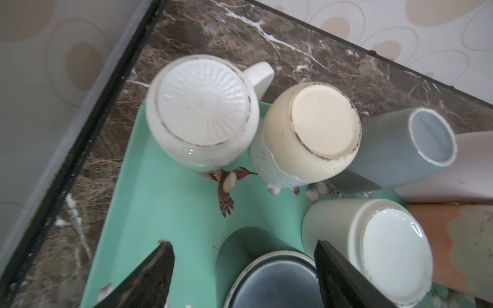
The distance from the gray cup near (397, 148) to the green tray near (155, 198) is 10 in.
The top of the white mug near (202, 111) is 4 in above the counter.
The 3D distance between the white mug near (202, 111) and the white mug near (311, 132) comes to 3 in.
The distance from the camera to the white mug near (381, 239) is 6 in.
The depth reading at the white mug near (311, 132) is 5 in.
